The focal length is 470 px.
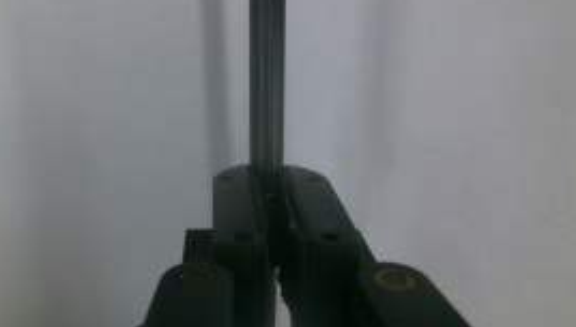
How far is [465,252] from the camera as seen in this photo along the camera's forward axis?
6.51 inches

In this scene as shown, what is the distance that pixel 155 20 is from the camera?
15.3cm

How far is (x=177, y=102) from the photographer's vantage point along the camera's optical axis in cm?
15.5

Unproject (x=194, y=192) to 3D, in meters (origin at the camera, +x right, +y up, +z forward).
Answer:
(-0.032, -0.010, 0.157)

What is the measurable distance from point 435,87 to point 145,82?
0.096 m

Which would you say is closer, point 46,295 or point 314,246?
point 314,246

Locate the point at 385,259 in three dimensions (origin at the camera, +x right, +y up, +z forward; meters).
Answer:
(0.032, -0.033, 0.163)

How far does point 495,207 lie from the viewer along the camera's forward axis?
0.541 ft

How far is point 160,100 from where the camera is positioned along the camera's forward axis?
6.07 inches

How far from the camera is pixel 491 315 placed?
0.167 meters

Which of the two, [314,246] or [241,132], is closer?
[314,246]

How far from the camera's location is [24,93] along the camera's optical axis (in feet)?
0.492

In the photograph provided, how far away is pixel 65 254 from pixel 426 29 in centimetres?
14.4

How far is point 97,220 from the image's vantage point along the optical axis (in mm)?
154

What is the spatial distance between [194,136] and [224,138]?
1.0cm

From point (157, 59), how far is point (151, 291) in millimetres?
80

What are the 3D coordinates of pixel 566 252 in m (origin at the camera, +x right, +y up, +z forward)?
(0.091, -0.030, 0.168)

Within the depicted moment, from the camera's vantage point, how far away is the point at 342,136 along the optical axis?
6.30 inches

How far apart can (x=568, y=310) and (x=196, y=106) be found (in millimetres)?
143

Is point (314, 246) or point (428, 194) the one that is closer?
point (314, 246)

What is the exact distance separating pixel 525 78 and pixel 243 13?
0.094 meters
